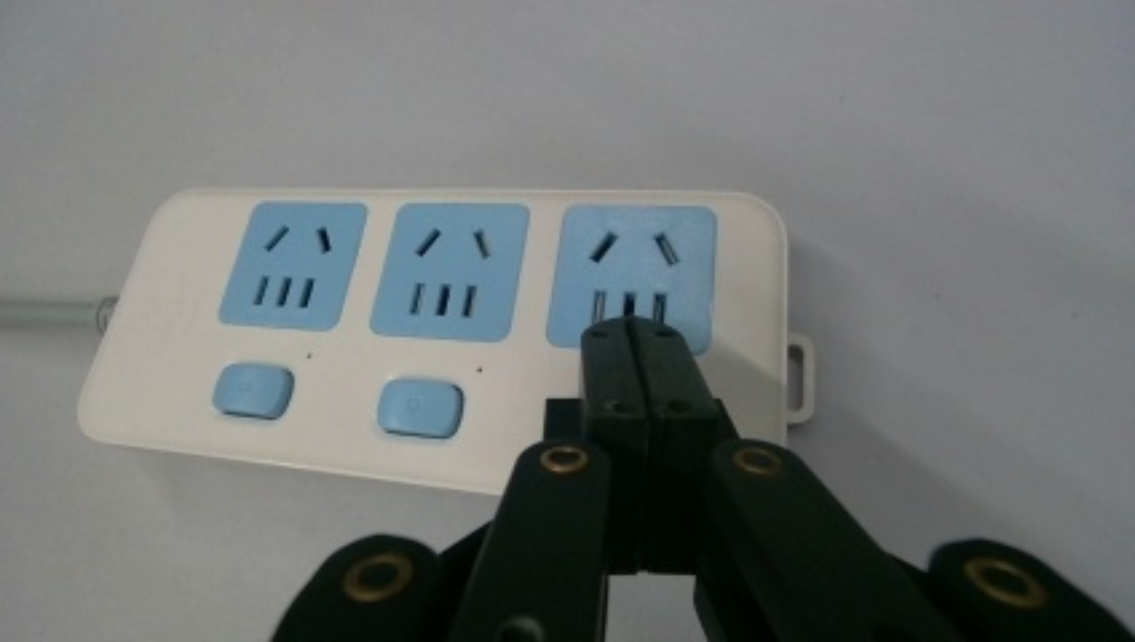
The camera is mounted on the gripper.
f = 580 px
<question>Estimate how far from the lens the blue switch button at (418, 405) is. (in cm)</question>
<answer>about 12.4 cm</answer>
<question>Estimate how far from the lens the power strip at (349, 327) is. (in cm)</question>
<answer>about 13.4 cm</answer>
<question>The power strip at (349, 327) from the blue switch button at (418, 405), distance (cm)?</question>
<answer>about 2.7 cm</answer>
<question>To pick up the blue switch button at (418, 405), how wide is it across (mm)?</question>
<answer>about 11 mm</answer>
